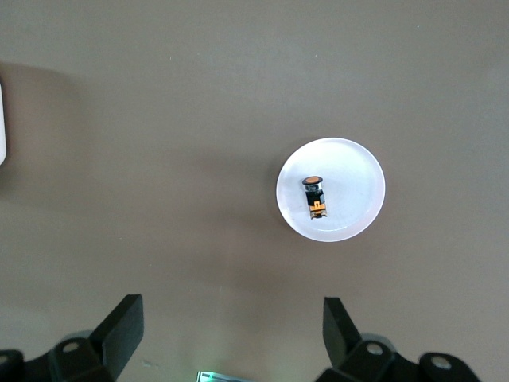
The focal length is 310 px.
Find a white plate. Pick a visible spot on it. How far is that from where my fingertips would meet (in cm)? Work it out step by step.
Where the fingertips would meet: pixel (236, 304), depth ≈ 16.4 cm
White plate: pixel (351, 171), depth ≈ 53.3 cm
Forward = object depth − fingertip depth = 53.3 − 16.4 = 36.9 cm
Right of the fingertips ≈ 17.5 cm
Down from the fingertips ≈ -9.6 cm
Total distance = √(forward² + right² + down²) = √(36.9² + 17.5² + (-9.6)²) = 42.0 cm
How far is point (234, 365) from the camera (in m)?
0.667
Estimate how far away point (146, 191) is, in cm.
58.0
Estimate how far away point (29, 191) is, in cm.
60.0
